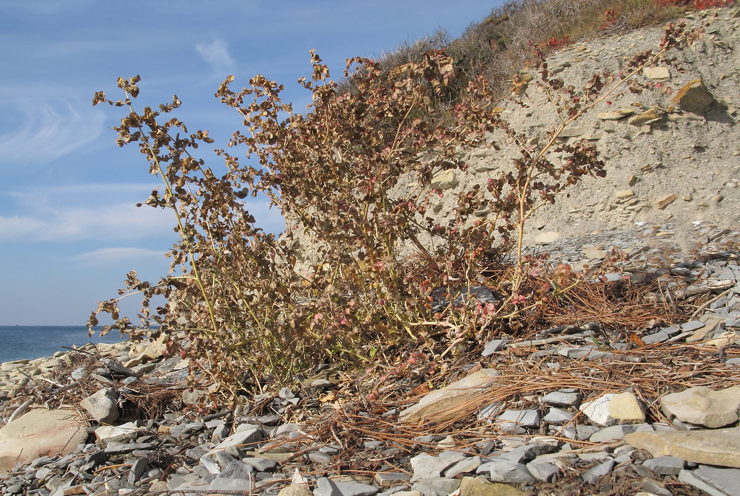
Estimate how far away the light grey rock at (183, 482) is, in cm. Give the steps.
Endpoints: (166, 484), (199, 477)
Physical size ≈ 15.5 cm
Size in pixels = √((199 − 166)² + (484 − 477)²) = 34 px
Focal length ≈ 490 px
Distance = focal length × physical size / size in pixels = 490 × 15.5 / 34 = 223.4 cm
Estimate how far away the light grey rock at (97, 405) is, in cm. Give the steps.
Endpoints: (80, 405), (117, 406)
Physical size ≈ 24.3 cm
Size in pixels = √((117 − 80)² + (406 − 405)²) = 37 px
Distance = focal length × physical size / size in pixels = 490 × 24.3 / 37 = 321.8 cm
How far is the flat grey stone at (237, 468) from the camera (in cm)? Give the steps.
Endpoints: (219, 474), (250, 477)
Physical size ≈ 13.9 cm
Size in pixels = √((250 − 219)² + (477 − 474)²) = 31 px
Distance = focal length × physical size / size in pixels = 490 × 13.9 / 31 = 219.7 cm
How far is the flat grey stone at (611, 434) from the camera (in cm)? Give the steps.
Endpoints: (590, 437), (636, 429)
Physical size ≈ 18.4 cm
Size in pixels = √((636 − 590)² + (437 − 429)²) = 47 px
Distance = focal length × physical size / size in pixels = 490 × 18.4 / 47 = 191.8 cm
